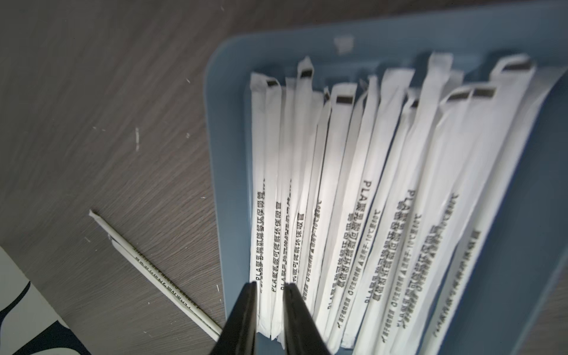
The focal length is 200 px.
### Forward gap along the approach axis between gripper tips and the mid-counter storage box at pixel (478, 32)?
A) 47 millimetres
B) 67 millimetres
A) 47 millimetres

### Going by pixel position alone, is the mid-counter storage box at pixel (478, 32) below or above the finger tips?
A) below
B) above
B) above

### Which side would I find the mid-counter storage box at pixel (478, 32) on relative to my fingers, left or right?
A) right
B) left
A) right

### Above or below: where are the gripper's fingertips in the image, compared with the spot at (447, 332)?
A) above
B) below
A) above

